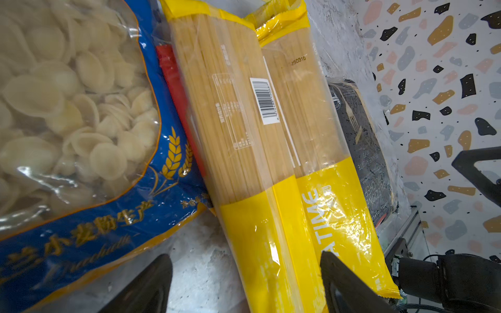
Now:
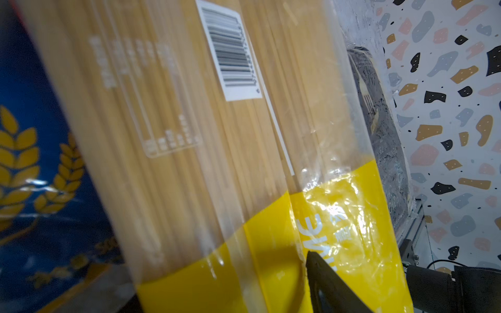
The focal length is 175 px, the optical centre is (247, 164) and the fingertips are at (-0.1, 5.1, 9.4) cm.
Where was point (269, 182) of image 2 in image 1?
[284, 168]
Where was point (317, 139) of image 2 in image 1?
[314, 144]
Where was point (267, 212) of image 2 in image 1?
[283, 183]
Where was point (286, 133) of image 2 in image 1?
[295, 140]
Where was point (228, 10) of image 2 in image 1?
[263, 79]
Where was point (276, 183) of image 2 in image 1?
[288, 169]
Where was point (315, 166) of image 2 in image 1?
[313, 160]
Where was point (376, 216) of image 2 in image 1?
[352, 191]
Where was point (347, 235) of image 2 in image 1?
[334, 203]
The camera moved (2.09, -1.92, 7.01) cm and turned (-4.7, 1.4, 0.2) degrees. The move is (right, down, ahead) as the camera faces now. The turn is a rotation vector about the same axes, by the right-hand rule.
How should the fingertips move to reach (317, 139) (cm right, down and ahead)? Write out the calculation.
Match in image 1: (314, 144)
Lens distortion: small
Without the rotation = (314, 144) rotated by (4.7, -1.4, -0.2) degrees = (310, 129)
Disparity in y = 129 - 139 = -10 px
Pixels from centre = 129 - 164 = -35 px
Depth = (focal length × move down - pixels from centre × move ahead) / disparity = (175 × (-1.92) - (-35) × 7.01) / (-10) = (-336 - (-245.35)) / (-10) = -90.65 / (-10) = 9.1 cm
Right of the camera = (x - centre x) × depth / focal length = (317 - 247) × 9.1 / 175 = 3.6 cm
Down from the camera = (y - centre y) × depth / focal length = (139 - 164) × 9.1 / 175 = -1.3 cm
From the fingertips = (right, down, depth) - fingertips = (3.6, -1.3, 9.1) - (-0.1, 5.1, 9.4) = (3.7, -6.4, -0.3) cm
Between the fingers? no
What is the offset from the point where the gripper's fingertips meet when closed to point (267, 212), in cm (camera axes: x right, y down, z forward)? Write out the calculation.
Match in image 1: (283, 183)
Lens distortion: small
Without the rotation = (283, 183) rotated by (4.7, -1.4, -0.2) degrees = (278, 168)
Disparity in y = 168 - 212 = -44 px
Pixels from centre = 168 - 164 = 4 px
Depth = (focal length × move down - pixels from centre × move ahead) / disparity = (175 × (-1.92) - 4 × 7.01) / (-44) = (-336 - 28.04) / (-44) = -364.04 / (-44) = 8.3 cm
Right of the camera ≈ 1.0 cm
Down from the camera ≈ 2.1 cm
From the fingertips = (right, down, depth) - fingertips = (1.0, 2.1, 8.3) - (-0.1, 5.1, 9.4) = (1.1, -3.0, -1.1) cm
Between the fingers? no
